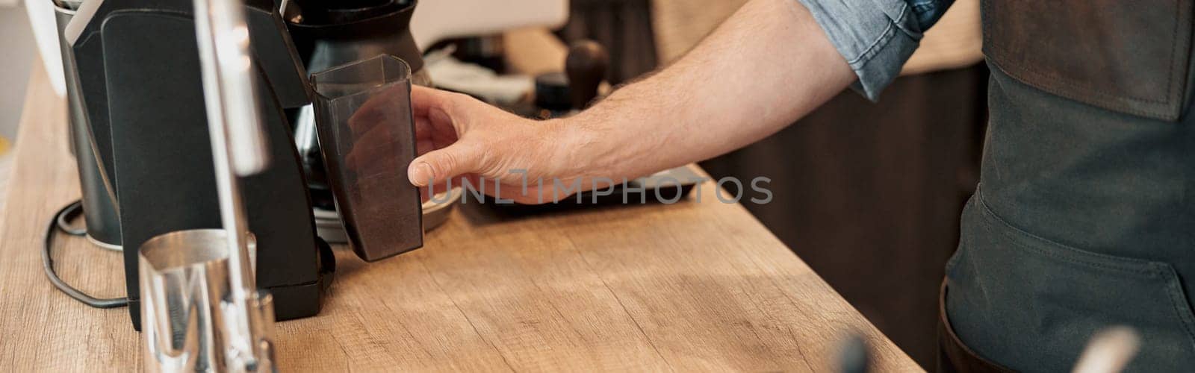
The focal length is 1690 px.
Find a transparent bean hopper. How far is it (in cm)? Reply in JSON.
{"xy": [370, 153], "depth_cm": 141.0}
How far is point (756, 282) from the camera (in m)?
1.511
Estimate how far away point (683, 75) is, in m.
1.615
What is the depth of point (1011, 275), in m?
1.497
